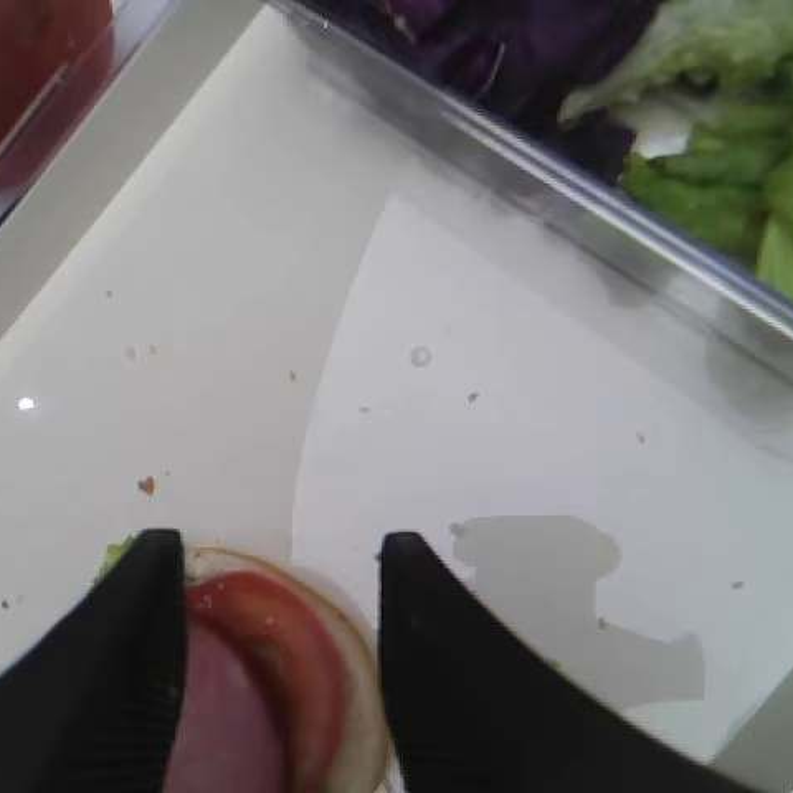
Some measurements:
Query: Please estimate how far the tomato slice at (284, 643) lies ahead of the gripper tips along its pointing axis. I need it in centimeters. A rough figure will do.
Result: 6 centimetres.
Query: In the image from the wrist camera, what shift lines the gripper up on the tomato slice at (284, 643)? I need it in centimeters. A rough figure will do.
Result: Right by 0 centimetres and down by 6 centimetres.
